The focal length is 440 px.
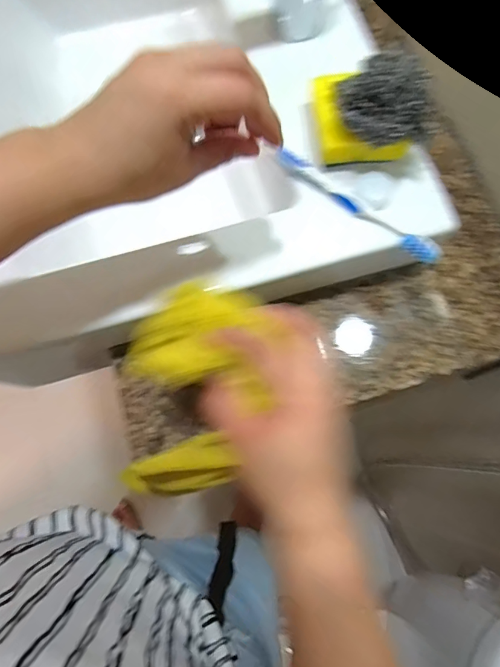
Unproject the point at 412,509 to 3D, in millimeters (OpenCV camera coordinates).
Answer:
(385, 417, 1037)

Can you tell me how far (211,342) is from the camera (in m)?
0.288

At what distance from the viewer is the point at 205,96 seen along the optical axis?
0.225m

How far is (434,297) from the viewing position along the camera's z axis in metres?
0.431

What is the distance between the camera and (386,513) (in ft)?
3.684

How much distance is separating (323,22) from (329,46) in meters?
0.023

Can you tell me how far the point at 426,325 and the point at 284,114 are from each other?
10.48 inches

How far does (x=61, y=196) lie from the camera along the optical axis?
23.6 cm

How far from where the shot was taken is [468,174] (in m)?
0.474

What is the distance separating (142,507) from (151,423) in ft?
2.975

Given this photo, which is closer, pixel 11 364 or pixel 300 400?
pixel 300 400

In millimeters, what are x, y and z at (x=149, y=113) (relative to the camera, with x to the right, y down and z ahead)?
(-51, -111, 221)

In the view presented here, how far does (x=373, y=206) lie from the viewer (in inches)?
15.06

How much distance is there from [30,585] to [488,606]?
1.865ft

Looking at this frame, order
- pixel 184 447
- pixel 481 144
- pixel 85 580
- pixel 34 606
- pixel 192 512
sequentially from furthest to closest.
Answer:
pixel 192 512 → pixel 481 144 → pixel 184 447 → pixel 85 580 → pixel 34 606

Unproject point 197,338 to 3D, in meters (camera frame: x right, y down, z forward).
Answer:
(-0.035, 0.003, 0.291)

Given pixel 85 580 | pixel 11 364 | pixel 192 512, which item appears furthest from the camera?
pixel 192 512

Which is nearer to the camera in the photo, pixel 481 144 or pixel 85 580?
pixel 85 580

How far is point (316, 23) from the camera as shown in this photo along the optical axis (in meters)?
0.443

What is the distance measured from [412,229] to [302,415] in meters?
0.216

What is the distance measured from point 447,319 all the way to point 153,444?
0.300m

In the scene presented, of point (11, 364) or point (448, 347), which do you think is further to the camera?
point (448, 347)

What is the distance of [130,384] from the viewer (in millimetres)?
401
